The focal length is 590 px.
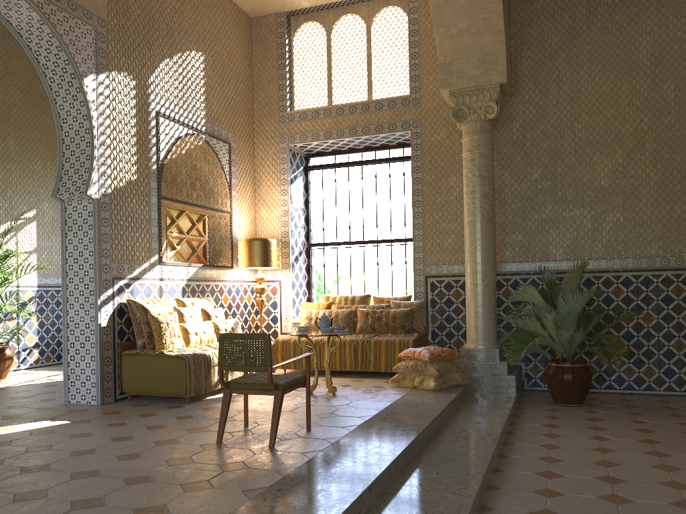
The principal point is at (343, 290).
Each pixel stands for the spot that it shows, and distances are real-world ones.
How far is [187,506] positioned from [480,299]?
24.8 ft

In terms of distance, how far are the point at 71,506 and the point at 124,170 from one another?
6238mm

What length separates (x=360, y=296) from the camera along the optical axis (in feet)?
41.1

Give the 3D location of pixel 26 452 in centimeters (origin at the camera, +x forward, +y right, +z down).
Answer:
(629, -336, 172)

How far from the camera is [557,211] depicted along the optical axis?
1138 cm

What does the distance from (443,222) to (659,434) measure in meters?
5.77

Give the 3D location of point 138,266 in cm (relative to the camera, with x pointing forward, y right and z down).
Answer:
(977, -337, -40)

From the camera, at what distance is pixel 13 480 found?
531cm

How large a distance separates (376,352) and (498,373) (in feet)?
7.44

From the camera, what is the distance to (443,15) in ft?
34.2

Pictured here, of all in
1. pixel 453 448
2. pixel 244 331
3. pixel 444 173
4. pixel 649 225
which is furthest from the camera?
pixel 244 331

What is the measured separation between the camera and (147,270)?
999cm

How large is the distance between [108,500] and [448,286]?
857cm

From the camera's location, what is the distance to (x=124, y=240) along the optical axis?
9496mm

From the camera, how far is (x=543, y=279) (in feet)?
34.2

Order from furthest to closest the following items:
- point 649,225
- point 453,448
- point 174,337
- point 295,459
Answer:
point 649,225, point 174,337, point 453,448, point 295,459

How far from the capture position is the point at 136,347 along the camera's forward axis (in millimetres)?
9598

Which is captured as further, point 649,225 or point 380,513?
point 649,225

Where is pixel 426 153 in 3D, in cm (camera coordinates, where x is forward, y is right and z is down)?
(1224, 172, -282)

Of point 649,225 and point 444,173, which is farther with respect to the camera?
point 444,173

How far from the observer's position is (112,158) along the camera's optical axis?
926 cm

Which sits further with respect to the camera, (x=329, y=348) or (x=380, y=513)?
(x=329, y=348)

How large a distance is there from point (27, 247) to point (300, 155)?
6.70 m
